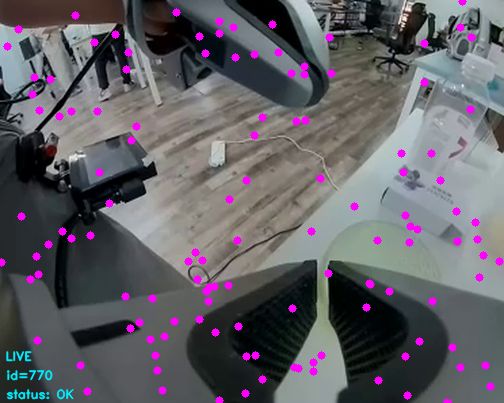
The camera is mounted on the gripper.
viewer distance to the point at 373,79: 2.1 m.
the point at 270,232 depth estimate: 1.1 m.
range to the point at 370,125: 1.5 m.
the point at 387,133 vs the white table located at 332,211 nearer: The white table located at 332,211.
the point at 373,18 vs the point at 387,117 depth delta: 1.3 m.
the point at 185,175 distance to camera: 1.4 m.
